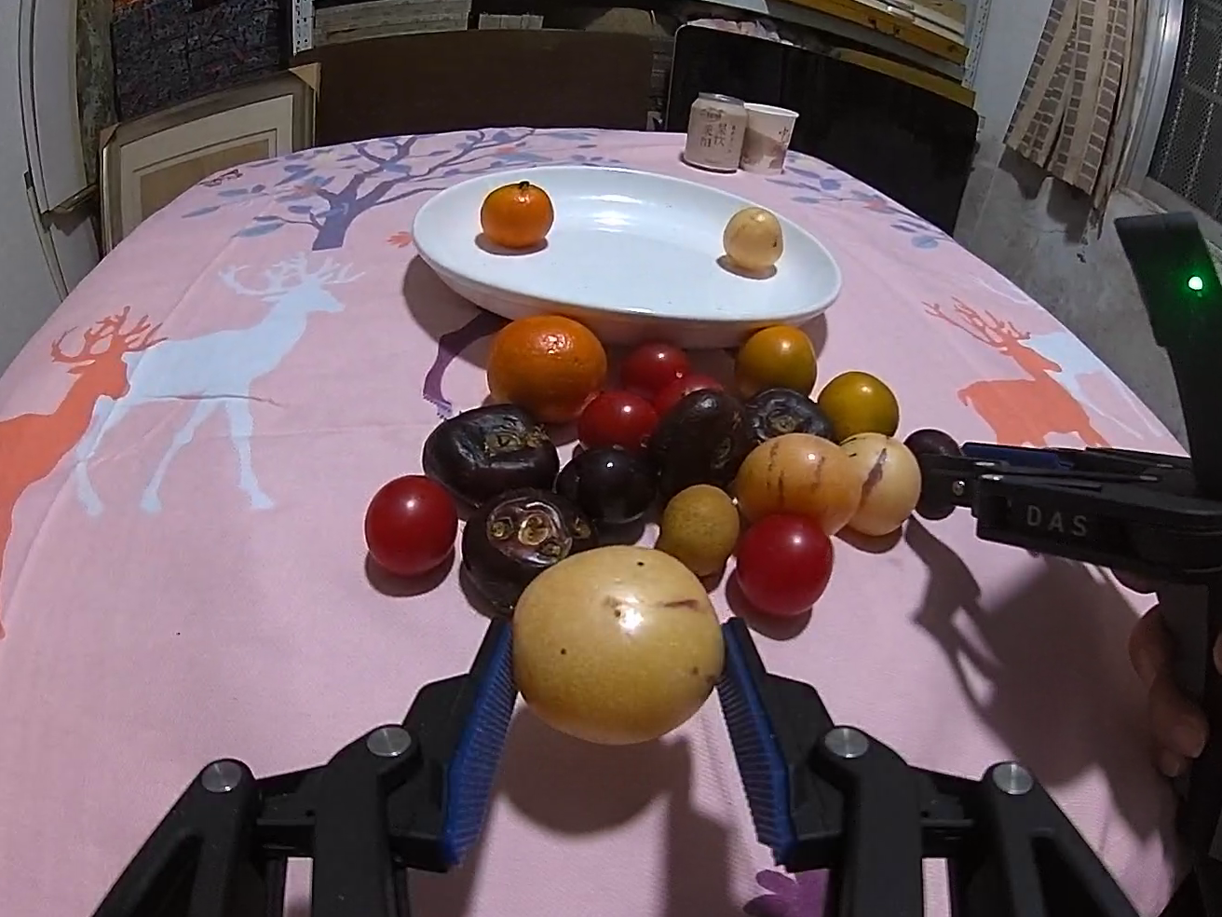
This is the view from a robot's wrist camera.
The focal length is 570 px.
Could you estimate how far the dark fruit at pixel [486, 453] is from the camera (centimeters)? 18.9
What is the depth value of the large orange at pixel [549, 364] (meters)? 0.207
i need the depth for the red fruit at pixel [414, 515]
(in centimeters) 16.2
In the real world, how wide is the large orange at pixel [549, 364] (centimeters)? 4.5
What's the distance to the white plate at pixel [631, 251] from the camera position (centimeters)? 35.3
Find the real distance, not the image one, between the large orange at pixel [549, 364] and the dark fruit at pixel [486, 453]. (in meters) 0.043
